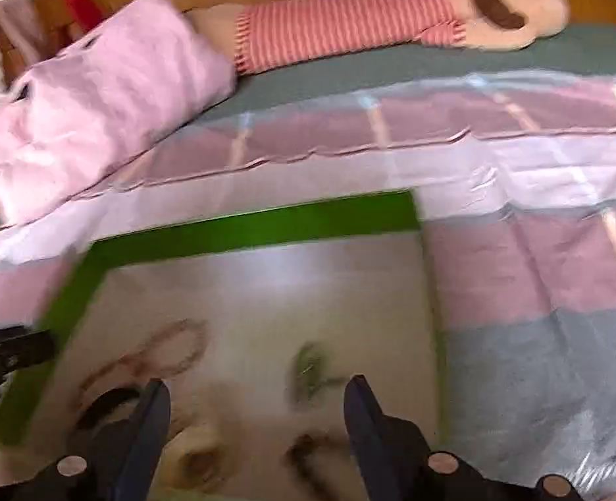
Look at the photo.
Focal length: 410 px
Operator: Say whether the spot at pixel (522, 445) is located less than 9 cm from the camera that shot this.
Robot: no
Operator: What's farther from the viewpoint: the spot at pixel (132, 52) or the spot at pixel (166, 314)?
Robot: the spot at pixel (132, 52)
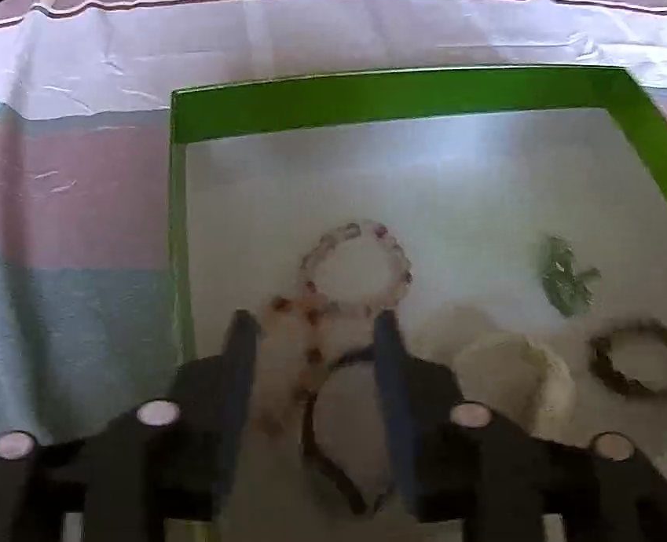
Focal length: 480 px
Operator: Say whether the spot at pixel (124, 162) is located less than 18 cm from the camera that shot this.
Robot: no
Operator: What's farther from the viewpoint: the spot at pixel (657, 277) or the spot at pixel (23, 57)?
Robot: the spot at pixel (23, 57)
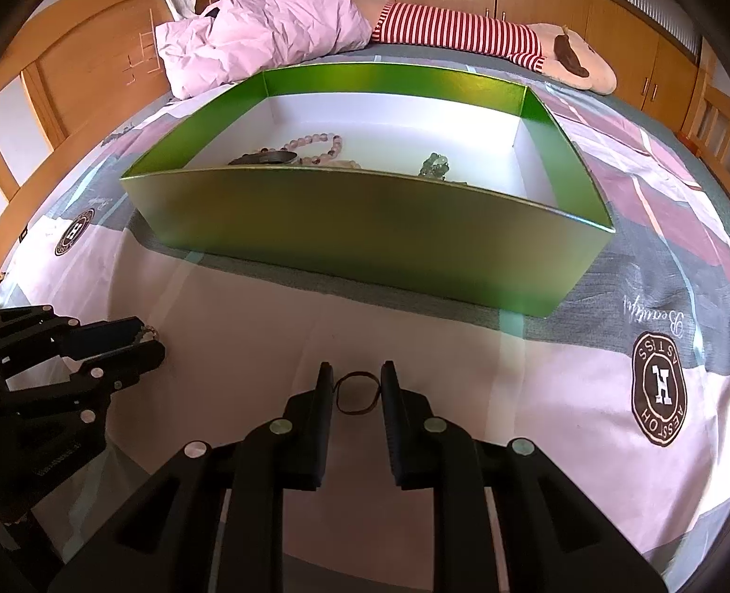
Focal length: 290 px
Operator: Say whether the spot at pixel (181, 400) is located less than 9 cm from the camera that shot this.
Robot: no
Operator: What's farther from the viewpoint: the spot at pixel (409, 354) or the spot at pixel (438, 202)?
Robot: the spot at pixel (409, 354)
